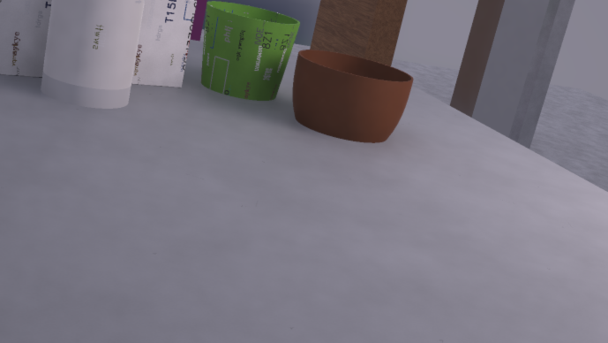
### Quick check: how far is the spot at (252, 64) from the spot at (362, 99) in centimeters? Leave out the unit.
12

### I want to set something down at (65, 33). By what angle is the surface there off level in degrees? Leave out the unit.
90

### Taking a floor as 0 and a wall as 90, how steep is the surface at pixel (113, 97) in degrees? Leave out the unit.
90

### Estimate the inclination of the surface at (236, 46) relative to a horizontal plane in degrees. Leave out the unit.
84

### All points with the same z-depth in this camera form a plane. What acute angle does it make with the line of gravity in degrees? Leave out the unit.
16

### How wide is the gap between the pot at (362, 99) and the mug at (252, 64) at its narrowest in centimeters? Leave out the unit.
2

